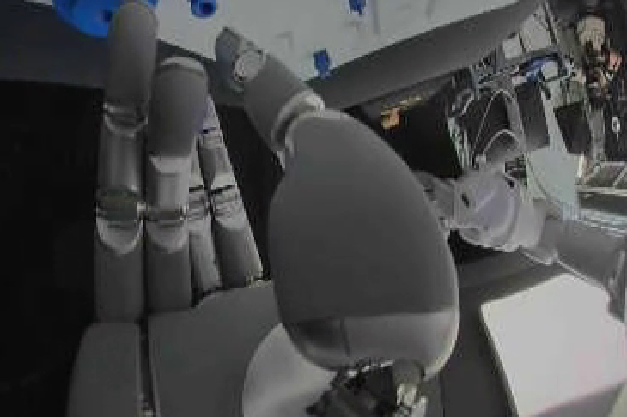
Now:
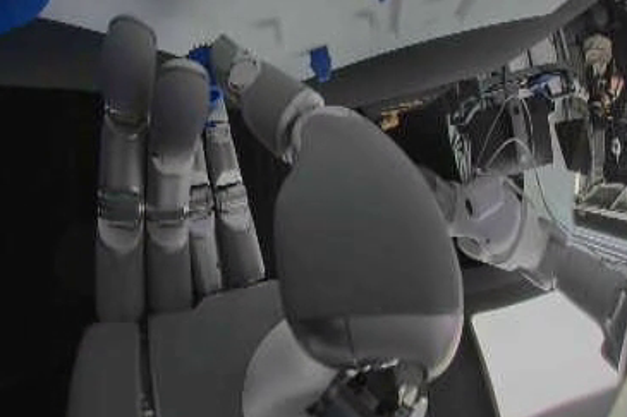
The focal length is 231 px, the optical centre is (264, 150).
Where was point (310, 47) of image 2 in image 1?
[313, 51]
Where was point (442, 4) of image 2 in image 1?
[411, 10]
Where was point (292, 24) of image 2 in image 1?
[300, 35]
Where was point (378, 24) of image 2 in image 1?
[364, 30]
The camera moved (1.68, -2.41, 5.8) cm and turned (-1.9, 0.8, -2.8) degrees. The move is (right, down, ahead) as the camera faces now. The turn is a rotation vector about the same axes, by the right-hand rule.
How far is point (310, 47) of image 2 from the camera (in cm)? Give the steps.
Same point in image 1: (313, 51)
Lens distortion: too large to triangulate
Estimated depth ≈ 20.3 cm
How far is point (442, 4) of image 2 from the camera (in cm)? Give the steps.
Same point in image 1: (411, 10)
Lens distortion: too large to triangulate
Estimated depth ≈ 13.5 cm
